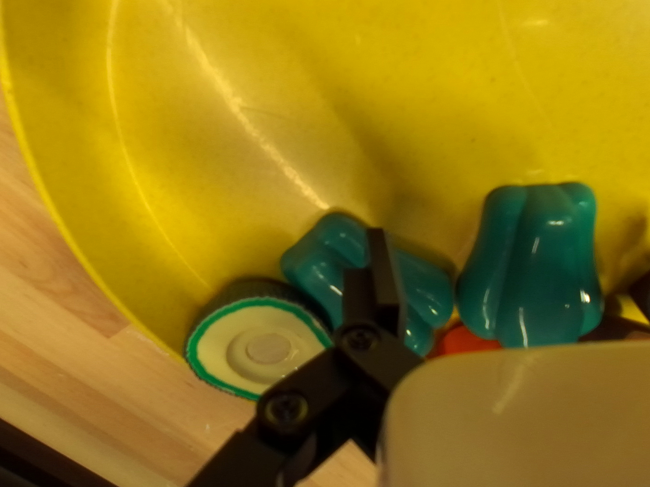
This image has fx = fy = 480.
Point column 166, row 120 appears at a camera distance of 5.7 in.
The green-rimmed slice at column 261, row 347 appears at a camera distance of 6.7 in.
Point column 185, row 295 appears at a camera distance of 7.0 in.
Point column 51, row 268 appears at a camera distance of 7.4 in.
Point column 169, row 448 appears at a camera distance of 10.1 in.
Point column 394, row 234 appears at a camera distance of 6.5 in.
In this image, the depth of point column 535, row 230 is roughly 5.6 in.
